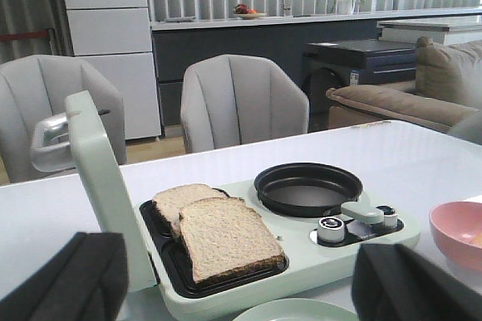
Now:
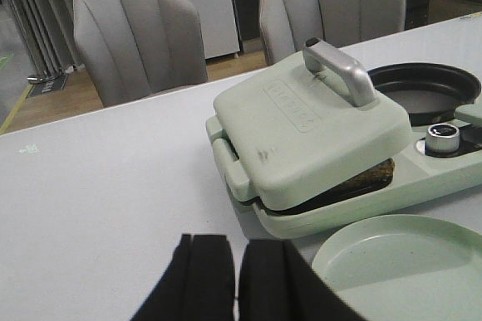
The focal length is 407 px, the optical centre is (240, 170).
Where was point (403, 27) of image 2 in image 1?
[307, 129]
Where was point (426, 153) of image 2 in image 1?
[318, 243]
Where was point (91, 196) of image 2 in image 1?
out of view
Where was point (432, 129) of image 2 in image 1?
[322, 221]
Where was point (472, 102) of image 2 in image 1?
[356, 199]
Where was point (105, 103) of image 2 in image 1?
[12, 178]
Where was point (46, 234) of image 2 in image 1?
out of view
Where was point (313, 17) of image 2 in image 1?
[230, 113]
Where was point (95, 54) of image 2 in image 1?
[7, 127]
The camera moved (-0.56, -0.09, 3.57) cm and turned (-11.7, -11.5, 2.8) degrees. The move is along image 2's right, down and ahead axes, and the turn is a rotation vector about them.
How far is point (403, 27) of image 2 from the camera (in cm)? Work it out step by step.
Match in image 1: (307, 129)
Lens distortion: small
Without the rotation = (307, 129) rotated by (11.7, 11.5, -2.8) degrees = (396, 31)
Parallax in x = 396 - 403 = -7 px, too small to triangulate
Depth by eye ≈ 131.3 cm
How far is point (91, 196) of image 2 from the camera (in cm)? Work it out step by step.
Match in image 1: out of view, so can't triangulate
Depth by eye ≈ 60.2 cm
